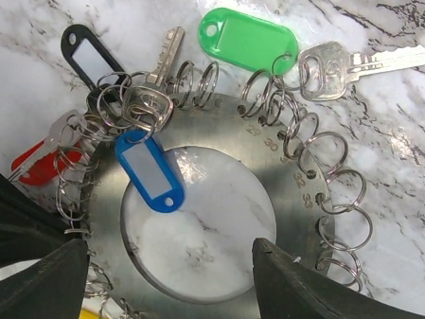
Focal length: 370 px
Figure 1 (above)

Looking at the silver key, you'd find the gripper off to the left in this shot.
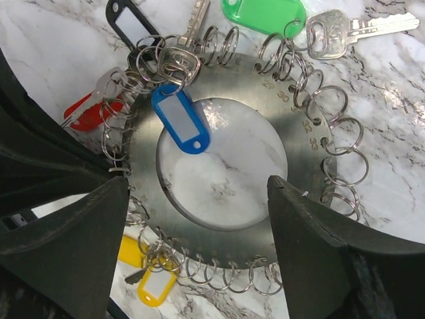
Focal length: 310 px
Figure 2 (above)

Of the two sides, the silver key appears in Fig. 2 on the right.
